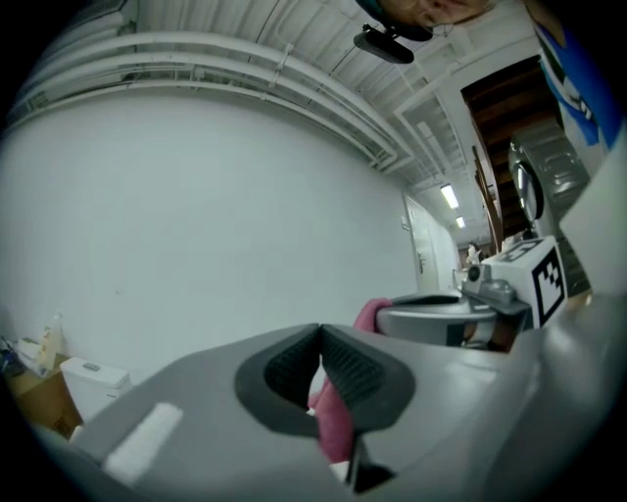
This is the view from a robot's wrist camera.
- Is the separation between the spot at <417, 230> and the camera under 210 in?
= Yes.
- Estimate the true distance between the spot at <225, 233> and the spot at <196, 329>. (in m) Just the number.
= 0.514
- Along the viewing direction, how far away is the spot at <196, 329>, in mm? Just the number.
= 543
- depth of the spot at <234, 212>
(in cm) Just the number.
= 76.8
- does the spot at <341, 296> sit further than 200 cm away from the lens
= No.
